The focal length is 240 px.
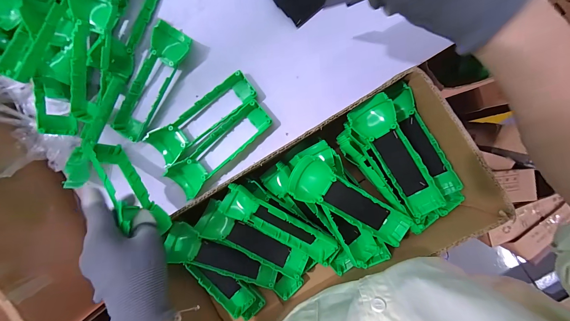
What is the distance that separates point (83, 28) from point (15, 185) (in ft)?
0.750

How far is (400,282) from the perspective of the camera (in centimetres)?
21.7

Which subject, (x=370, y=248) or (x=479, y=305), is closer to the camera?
(x=479, y=305)

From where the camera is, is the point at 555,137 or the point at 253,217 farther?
the point at 253,217

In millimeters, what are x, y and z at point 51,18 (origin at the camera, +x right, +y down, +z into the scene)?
(-278, -169, 289)

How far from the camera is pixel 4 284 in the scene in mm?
273

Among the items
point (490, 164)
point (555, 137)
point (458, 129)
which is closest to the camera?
point (555, 137)

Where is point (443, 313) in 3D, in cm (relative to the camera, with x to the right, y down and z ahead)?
(12.0, 11.6, 18.4)

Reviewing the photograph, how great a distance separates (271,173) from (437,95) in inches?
9.03

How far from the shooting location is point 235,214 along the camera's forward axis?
13.29 inches

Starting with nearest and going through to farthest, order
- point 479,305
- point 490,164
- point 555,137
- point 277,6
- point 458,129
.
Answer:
1. point 479,305
2. point 555,137
3. point 458,129
4. point 277,6
5. point 490,164

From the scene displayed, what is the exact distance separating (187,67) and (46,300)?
33.6 cm

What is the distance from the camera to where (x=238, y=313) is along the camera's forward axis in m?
0.352

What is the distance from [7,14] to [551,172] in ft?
1.994

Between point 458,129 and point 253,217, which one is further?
point 253,217

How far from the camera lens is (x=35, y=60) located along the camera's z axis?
0.294 metres

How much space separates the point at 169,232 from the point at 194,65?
9.48 inches

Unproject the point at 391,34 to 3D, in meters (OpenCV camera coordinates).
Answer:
(0.135, -0.160, 0.308)

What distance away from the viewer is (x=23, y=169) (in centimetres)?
33.7

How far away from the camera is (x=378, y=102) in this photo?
285mm

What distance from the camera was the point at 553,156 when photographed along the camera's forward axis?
0.702ft

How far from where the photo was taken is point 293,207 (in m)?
0.356

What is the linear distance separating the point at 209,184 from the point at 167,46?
197mm
